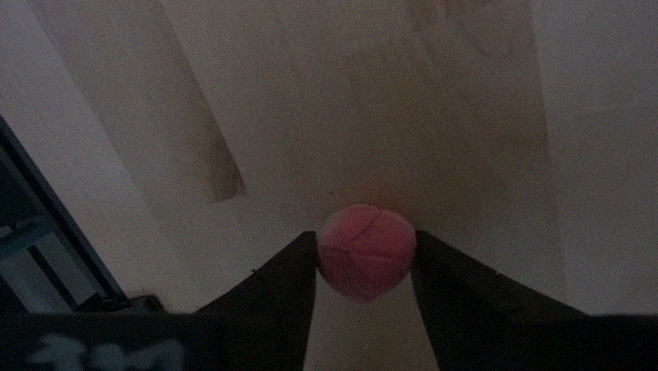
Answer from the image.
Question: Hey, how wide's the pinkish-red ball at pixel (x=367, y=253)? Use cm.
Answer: 2.7 cm

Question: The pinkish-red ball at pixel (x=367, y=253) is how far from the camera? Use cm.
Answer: 9.0 cm

